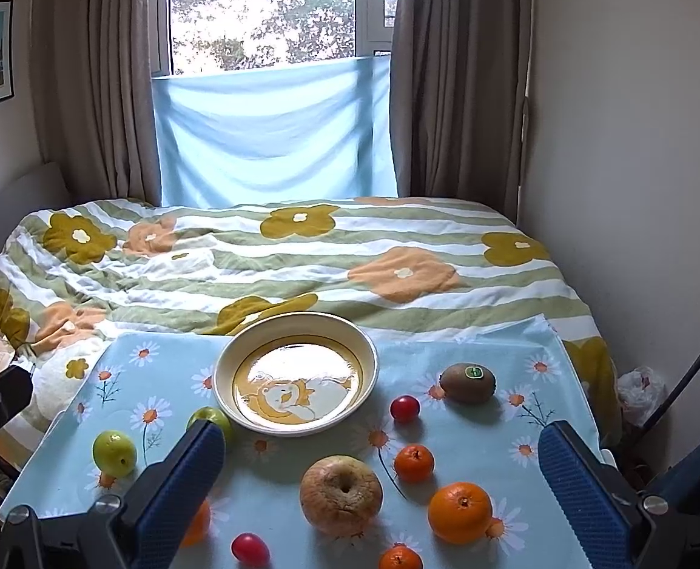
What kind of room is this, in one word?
Bedroom
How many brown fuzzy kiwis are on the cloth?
There is one kiwi.
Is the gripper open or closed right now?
The gripper is open.
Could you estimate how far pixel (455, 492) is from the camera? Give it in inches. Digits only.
10.8
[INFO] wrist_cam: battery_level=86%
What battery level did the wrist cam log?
The logged battery level is 86%.
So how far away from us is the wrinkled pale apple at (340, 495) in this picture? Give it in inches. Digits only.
10.5
